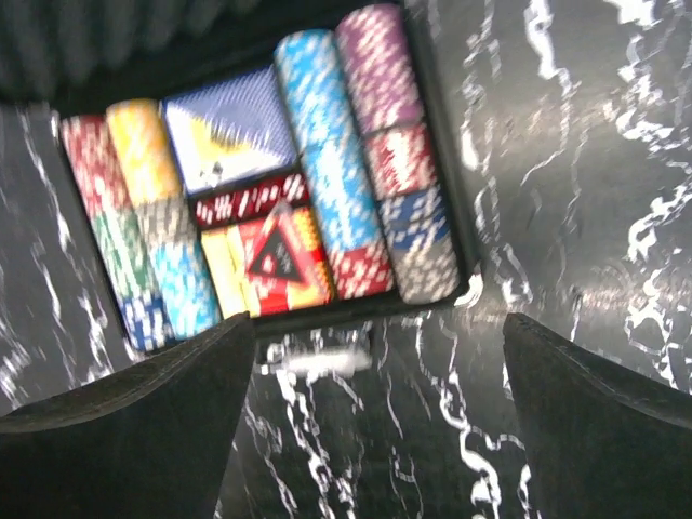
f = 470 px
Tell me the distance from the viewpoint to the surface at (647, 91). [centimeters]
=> 27.2 cm
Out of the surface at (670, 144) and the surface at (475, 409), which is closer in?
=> The surface at (670, 144)
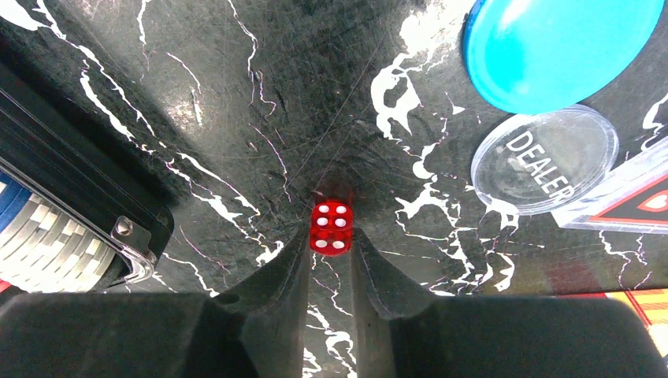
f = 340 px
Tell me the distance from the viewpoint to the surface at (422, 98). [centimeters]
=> 11.7 cm
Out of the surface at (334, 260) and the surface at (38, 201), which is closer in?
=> The surface at (38, 201)
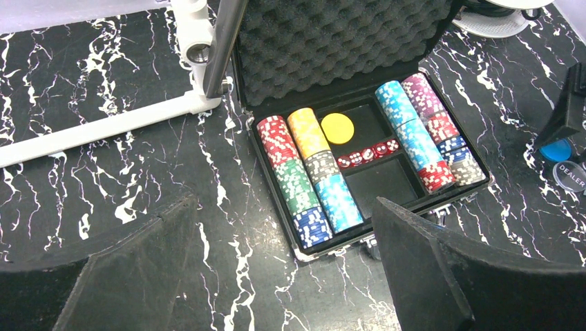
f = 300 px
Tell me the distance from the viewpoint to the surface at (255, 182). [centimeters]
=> 41.8 cm
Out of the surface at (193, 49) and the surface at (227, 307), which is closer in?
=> The surface at (193, 49)
